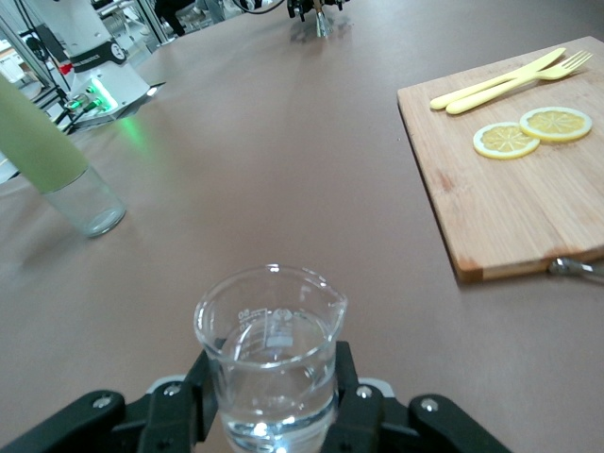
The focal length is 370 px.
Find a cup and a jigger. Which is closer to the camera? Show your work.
Cup: pixel (269, 321), depth ≈ 18.7 cm
Jigger: pixel (324, 28), depth ≈ 85.6 cm
Comparison: 18.7 < 85.6
Closer: cup
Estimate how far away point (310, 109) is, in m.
0.581
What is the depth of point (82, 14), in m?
0.812
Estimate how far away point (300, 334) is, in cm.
17.9
